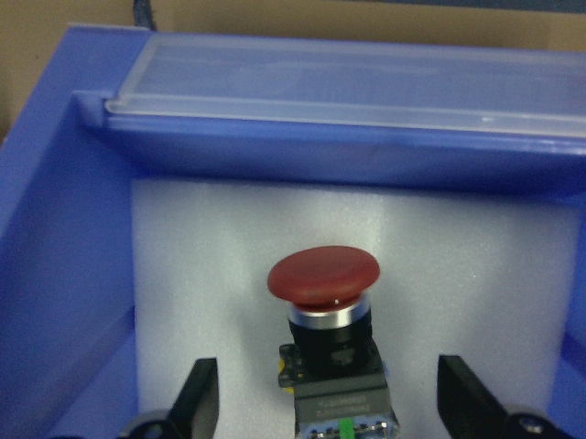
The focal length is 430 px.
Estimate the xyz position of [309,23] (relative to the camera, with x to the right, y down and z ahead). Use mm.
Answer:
(6, -83, 179)

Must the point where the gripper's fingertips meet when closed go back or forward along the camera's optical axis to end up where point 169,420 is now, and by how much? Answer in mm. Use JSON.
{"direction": "back", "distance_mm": 51}

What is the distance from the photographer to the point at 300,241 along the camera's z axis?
16.8cm

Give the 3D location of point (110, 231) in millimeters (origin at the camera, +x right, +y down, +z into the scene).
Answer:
(-64, 4, 147)

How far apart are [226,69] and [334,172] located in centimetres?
5.0

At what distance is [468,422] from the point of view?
0.12 m

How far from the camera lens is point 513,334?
0.17m

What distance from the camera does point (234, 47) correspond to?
13.6 cm

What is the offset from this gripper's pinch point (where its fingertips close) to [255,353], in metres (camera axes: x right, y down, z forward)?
(-0.028, -0.001, 0.018)

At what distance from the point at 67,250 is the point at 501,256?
0.15 meters

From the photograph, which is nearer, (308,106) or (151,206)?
(308,106)

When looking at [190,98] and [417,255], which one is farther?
[417,255]

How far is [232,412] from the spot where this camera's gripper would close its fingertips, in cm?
5.3

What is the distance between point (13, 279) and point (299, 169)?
9.1 centimetres

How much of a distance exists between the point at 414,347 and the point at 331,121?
0.345 ft

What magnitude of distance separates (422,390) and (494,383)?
30mm

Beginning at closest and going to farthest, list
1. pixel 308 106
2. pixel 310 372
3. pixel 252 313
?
pixel 308 106
pixel 310 372
pixel 252 313

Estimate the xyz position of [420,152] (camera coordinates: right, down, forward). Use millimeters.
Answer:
(38, -20, 129)

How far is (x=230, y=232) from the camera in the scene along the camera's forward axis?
0.17 m

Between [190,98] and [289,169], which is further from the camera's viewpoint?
[289,169]

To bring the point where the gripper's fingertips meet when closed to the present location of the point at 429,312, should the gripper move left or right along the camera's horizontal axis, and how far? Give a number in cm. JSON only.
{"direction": "right", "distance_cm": 4.3}

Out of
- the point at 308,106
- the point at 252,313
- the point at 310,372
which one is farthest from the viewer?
the point at 252,313

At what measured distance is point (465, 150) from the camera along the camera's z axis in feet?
0.41

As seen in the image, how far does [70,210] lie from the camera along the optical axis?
0.12 m

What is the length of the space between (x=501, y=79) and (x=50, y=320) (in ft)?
0.48

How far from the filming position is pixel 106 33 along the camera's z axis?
135 millimetres

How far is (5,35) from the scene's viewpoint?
0.607ft
